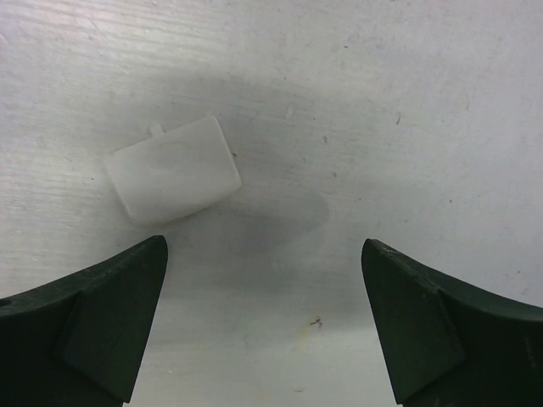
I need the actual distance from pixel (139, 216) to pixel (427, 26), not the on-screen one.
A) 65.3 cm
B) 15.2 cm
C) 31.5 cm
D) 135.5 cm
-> B
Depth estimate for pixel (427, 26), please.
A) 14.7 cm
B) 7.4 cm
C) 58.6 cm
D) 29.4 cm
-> A
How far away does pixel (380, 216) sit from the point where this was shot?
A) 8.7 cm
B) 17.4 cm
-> B
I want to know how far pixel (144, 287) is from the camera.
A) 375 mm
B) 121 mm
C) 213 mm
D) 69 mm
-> B
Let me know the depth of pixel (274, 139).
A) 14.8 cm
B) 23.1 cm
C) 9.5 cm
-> A
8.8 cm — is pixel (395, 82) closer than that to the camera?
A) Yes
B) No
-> B
